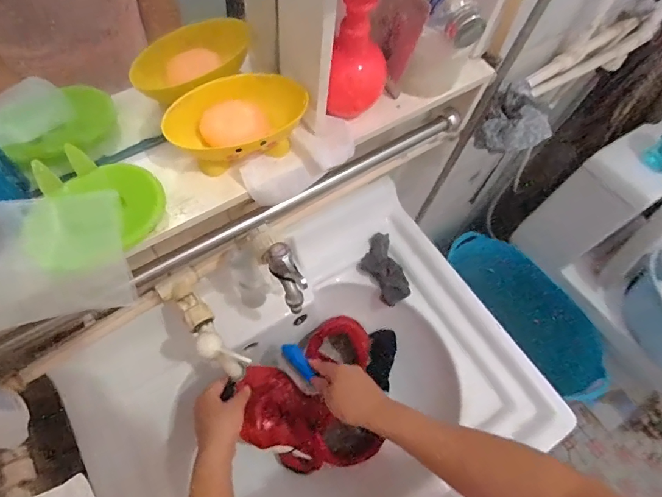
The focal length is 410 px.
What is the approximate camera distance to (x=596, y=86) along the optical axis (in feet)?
3.139

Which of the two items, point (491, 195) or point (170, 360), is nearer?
point (170, 360)

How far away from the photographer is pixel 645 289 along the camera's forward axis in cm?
110.7

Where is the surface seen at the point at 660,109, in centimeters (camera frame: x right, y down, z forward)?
(75.3, -32.3, 101.4)

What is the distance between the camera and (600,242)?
3.720 feet

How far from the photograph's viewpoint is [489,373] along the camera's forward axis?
2.161 feet

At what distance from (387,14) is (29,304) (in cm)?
39.3

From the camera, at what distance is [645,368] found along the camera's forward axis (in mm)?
1171

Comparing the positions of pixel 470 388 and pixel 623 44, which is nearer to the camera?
pixel 470 388

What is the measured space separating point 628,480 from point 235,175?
1.678 metres

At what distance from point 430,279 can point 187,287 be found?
391mm

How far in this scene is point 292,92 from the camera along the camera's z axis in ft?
1.213

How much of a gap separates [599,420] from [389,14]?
1544 mm

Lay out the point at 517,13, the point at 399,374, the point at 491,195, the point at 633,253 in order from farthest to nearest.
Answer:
the point at 491,195, the point at 633,253, the point at 399,374, the point at 517,13

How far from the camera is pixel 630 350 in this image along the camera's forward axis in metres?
1.177

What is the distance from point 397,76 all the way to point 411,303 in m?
0.395

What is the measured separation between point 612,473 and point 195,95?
1.685 meters

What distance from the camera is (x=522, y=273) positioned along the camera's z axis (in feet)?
4.308

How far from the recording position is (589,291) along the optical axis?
122.2cm

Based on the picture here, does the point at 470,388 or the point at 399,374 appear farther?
the point at 399,374

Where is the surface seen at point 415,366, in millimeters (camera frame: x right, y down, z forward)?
(138, 198, 716)

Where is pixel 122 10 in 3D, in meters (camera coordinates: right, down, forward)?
(-0.381, -0.432, 0.708)

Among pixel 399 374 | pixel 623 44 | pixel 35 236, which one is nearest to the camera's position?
pixel 35 236
